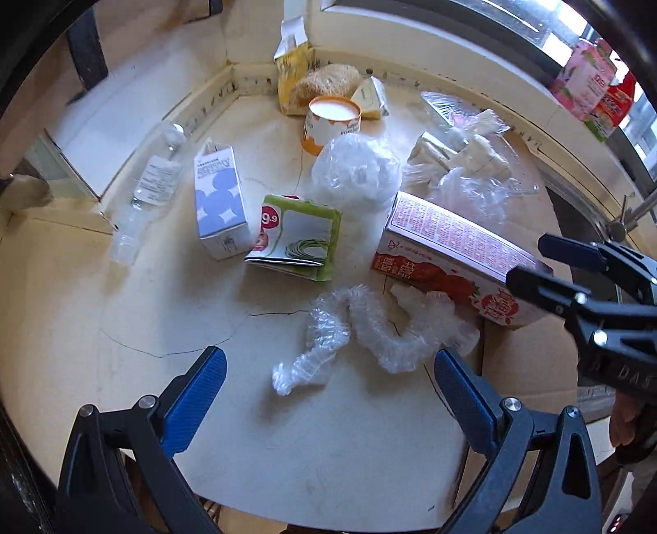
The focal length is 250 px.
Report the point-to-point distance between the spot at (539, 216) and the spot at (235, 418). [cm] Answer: 37.1
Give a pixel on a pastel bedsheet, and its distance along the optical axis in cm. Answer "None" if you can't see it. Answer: None
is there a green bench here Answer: No
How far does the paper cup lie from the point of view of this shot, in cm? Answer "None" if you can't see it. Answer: 19.1
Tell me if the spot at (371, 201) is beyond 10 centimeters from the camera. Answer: Yes
